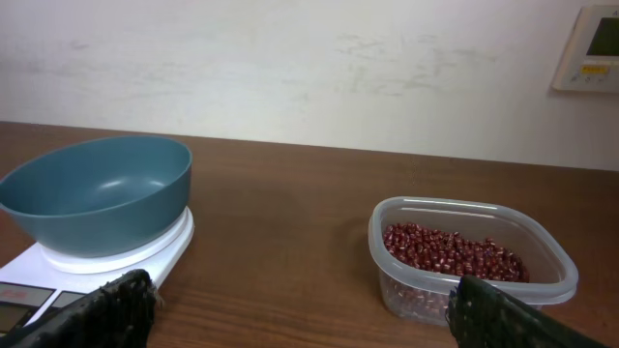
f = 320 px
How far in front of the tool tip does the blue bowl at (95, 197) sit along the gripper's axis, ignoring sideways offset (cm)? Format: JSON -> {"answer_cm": 25.1}
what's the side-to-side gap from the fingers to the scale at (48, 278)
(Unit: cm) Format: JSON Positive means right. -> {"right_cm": -24.2}
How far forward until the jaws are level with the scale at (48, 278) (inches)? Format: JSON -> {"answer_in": 5.9}
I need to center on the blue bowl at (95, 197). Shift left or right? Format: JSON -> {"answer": "left"}
